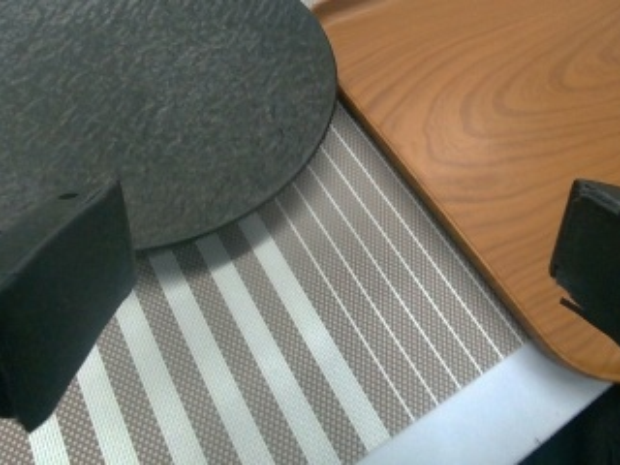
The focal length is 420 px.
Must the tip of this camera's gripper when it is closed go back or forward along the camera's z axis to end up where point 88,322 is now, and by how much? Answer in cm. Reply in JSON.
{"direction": "back", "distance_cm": 3.1}

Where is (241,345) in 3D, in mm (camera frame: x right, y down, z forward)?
(-30, 50, 184)

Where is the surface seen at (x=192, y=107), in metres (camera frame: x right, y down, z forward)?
(-0.063, -0.067, 0.226)

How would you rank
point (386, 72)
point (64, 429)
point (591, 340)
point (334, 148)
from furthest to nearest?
1. point (386, 72)
2. point (334, 148)
3. point (591, 340)
4. point (64, 429)

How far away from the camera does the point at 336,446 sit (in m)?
0.169

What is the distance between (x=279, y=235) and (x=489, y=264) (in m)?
0.101

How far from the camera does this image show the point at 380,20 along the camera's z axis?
274mm

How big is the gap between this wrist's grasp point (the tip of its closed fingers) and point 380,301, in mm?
99

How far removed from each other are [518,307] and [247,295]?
124mm

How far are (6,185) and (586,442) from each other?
0.317m

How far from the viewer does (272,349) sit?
18.4cm

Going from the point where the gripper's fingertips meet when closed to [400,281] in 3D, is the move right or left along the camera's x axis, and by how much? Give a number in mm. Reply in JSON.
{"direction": "right", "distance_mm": 37}

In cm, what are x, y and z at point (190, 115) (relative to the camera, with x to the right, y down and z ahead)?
(-6.3, -6.2, 22.4)

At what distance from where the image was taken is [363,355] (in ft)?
0.606

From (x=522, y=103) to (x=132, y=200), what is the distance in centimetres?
22.4

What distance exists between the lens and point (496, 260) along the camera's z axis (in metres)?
0.205

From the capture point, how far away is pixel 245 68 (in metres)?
0.237

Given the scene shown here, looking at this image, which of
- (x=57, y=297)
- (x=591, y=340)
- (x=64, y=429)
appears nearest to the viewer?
(x=57, y=297)

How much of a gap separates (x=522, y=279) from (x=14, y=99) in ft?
0.893

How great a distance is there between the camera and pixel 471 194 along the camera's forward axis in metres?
0.220

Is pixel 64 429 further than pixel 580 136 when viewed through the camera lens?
No

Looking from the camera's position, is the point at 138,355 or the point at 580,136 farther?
the point at 580,136

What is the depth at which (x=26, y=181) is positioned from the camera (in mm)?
195

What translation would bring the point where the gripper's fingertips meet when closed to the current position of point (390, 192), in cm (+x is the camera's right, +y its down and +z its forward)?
(3.6, -1.6, 11.5)

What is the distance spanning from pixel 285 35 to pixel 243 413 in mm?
202

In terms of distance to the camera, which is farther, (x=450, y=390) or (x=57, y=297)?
(x=450, y=390)

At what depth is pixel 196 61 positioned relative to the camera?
0.242 m
